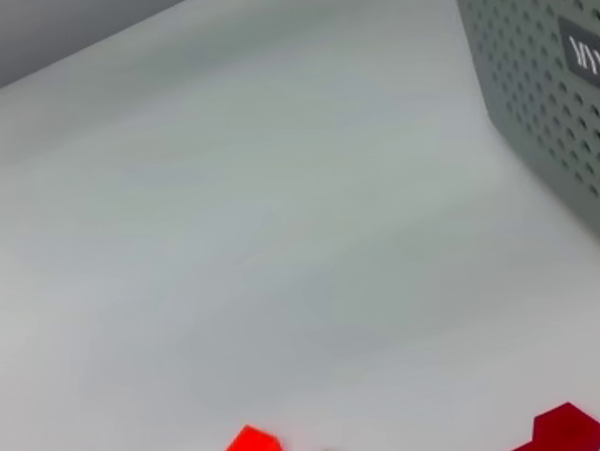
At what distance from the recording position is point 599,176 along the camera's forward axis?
14.31 inches

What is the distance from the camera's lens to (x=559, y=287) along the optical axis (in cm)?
39.5

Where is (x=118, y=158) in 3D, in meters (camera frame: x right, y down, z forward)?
(-0.106, -0.039, 0.578)

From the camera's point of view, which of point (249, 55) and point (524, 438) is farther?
point (249, 55)

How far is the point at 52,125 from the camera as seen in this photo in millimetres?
639

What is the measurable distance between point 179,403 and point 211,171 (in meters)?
0.160

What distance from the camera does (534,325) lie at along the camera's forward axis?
384 millimetres

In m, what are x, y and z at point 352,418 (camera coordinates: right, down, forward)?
(0.019, 0.072, 0.377)

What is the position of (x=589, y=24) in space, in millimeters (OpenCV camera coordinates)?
(88, -62, 314)

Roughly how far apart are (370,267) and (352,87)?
15.0 cm

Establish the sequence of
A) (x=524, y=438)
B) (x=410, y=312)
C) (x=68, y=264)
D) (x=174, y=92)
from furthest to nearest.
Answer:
1. (x=174, y=92)
2. (x=68, y=264)
3. (x=410, y=312)
4. (x=524, y=438)

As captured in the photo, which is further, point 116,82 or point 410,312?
point 116,82

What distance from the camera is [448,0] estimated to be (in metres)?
0.590

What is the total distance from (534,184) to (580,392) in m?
0.115

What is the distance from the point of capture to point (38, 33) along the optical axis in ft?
2.486

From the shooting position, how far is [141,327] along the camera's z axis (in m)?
0.456

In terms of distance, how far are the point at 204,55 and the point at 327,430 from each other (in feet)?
1.087

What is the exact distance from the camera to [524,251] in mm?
416

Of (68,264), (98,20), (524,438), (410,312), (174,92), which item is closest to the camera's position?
(524,438)

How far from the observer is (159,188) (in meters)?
0.540

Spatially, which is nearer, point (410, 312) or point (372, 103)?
point (410, 312)

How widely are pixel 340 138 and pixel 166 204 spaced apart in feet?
0.320

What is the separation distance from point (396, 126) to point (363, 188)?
48mm
